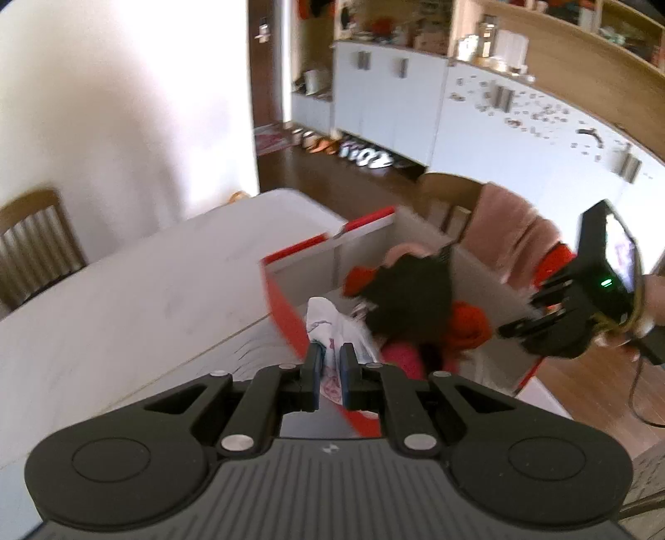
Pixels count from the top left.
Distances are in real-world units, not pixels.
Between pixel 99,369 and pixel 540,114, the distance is 200 cm.
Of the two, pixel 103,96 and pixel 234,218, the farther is pixel 103,96.
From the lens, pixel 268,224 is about 56 cm away.
